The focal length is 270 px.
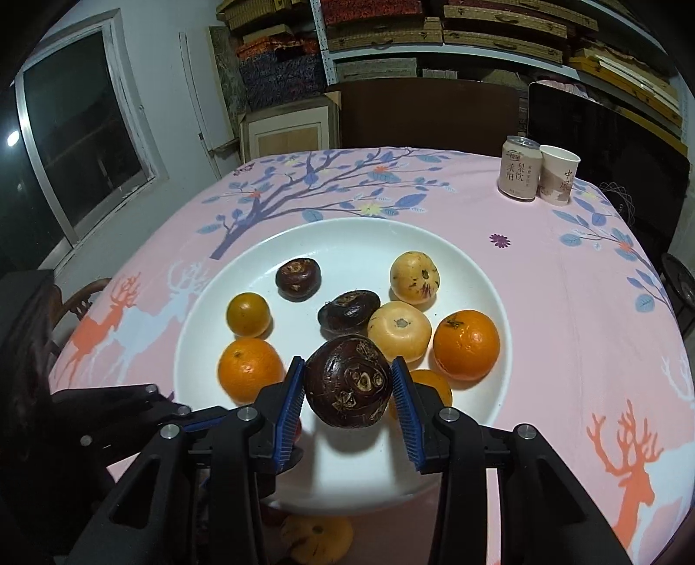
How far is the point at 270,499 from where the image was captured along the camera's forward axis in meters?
0.11

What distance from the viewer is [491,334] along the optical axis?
0.478 ft

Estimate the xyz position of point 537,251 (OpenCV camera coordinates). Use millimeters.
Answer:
(219, -53, 252)

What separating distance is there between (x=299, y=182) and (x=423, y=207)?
0.24m

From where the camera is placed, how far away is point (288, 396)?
0.298ft

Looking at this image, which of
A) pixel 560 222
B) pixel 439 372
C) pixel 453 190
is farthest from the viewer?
pixel 453 190

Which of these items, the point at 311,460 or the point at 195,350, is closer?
the point at 311,460

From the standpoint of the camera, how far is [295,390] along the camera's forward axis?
0.10 m

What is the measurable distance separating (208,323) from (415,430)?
0.21 meters

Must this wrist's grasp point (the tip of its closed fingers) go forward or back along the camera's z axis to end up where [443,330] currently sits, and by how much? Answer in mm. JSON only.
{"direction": "forward", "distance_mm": 31}

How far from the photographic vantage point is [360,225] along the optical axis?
0.27 metres

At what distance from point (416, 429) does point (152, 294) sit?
370 mm

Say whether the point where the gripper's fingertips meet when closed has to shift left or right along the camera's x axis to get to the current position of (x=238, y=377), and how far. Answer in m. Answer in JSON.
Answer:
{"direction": "left", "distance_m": 0.072}

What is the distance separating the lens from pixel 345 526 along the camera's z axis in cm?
10.6

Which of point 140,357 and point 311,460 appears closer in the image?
point 311,460

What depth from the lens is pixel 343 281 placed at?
0.25 m

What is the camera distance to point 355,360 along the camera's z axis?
0.11 meters

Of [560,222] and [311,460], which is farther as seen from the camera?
[560,222]

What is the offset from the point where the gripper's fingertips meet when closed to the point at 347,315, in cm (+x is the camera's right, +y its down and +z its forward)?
(-0.3, -2.3, 5.5)

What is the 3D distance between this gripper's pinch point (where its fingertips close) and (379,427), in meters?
0.06

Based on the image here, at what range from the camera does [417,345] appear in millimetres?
166

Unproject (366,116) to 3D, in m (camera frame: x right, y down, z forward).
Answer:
(0.079, -0.855, 1.059)

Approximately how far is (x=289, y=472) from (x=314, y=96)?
1.55 m

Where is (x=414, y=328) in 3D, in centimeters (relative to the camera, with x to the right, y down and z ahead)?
(4.2, 2.0, 16.8)

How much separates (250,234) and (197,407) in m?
0.26

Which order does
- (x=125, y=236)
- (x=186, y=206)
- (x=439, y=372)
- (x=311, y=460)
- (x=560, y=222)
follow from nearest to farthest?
(x=311, y=460) → (x=439, y=372) → (x=560, y=222) → (x=186, y=206) → (x=125, y=236)

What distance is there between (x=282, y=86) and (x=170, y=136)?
0.69 metres
